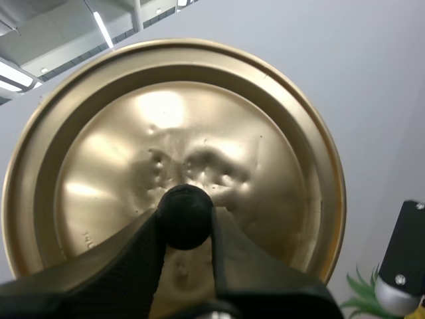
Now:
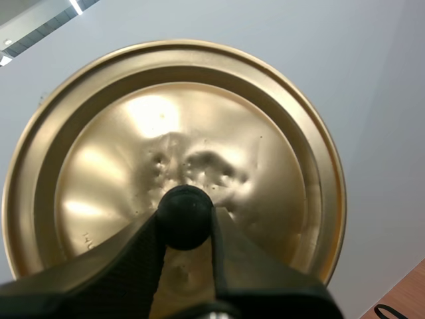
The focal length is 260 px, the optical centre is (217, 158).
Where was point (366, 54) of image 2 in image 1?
[391, 102]
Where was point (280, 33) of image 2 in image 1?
[304, 76]
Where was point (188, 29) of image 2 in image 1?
hidden
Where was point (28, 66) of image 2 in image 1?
hidden
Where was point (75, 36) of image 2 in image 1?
hidden
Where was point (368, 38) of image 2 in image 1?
[393, 87]
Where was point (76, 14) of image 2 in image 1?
[107, 48]
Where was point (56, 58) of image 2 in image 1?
hidden
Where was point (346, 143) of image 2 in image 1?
[369, 192]
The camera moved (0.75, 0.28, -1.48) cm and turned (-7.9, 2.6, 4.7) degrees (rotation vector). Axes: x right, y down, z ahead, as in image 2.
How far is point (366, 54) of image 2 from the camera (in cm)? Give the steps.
Same point in image 1: (391, 102)
Lens distortion: small
With the camera's turn undone = (391, 102) rotated by (7.9, -2.6, -4.7) degrees = (375, 51)
Parallax in x = 375 - 366 = 9 px, too small to triangulate
Depth by eye ≈ 46.3 cm
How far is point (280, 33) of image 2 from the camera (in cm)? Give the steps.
Same point in image 1: (304, 76)
Lens distortion: small
With the camera's turn undone = (304, 76) rotated by (7.9, -2.6, -4.7) degrees = (287, 29)
Parallax in x = 287 - 280 = 7 px, too small to triangulate
Depth by eye ≈ 42.4 cm
